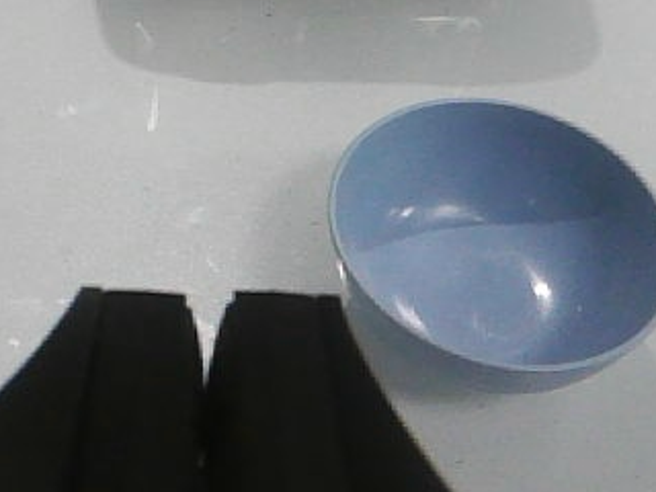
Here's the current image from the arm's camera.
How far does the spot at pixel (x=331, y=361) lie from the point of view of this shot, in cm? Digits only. 10.4
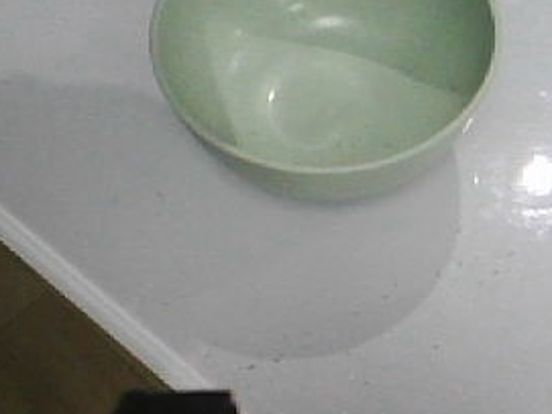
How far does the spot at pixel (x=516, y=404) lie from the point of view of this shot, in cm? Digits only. 36.3
